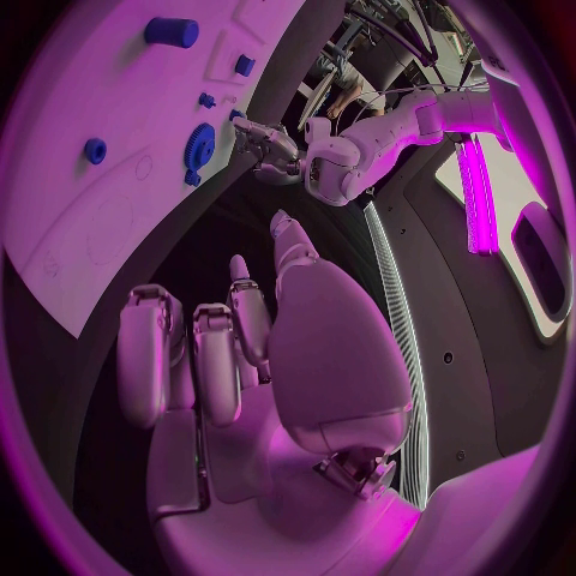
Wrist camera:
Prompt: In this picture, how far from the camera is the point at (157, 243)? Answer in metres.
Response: 0.223 m, roughly.

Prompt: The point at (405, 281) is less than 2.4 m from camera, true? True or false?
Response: True

